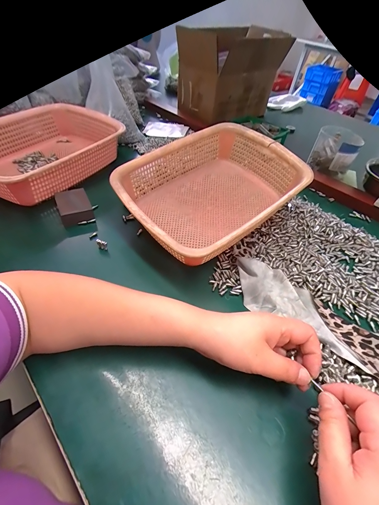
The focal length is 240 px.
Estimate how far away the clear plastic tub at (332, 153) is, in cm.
59.3
